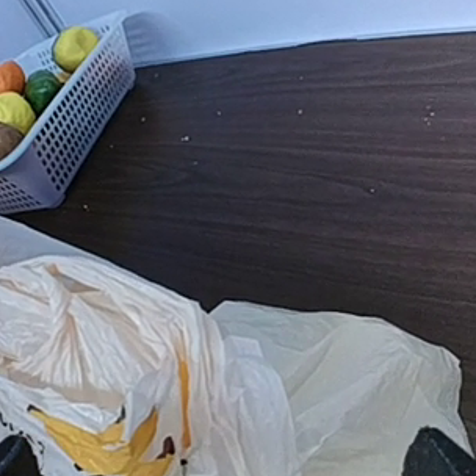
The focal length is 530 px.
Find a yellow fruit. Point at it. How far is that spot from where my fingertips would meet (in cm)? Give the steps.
Where the fingertips would meet: at (222, 467), depth: about 9.2 cm
Yellow fruit: at (72, 46), depth: about 74.5 cm
Ahead = object depth - fingertip depth = 74.5 - 9.2 = 65.3 cm
Right of the fingertips: about -20.9 cm
Down from the fingertips: about -25.5 cm
Distance = sqrt(ahead^2 + right^2 + down^2) = sqrt(65.3^2 + (-20.9)^2 + (-25.5)^2) = 73.2 cm
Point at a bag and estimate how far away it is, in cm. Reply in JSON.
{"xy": [146, 420], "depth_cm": 14.0}
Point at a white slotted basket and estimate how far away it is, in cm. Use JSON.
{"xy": [30, 179], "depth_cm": 59.1}
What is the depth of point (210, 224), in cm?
48.2
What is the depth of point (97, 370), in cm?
15.2
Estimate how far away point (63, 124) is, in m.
0.628
